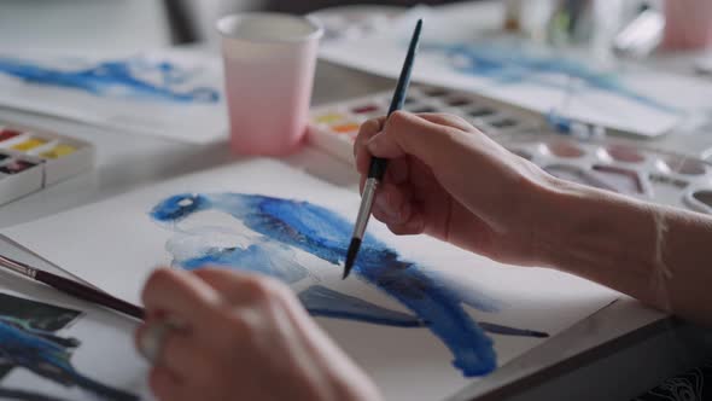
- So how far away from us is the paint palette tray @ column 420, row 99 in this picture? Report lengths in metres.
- 0.930 m.
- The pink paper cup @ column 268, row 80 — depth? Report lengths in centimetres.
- 80.9 cm.
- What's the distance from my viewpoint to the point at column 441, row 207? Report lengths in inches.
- 28.4 in.
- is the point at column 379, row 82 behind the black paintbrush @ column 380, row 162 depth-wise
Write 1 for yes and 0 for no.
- 1
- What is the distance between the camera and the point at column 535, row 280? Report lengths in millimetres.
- 695 mm.
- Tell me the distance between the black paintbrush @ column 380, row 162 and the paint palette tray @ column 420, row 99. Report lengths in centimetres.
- 22.5 cm.
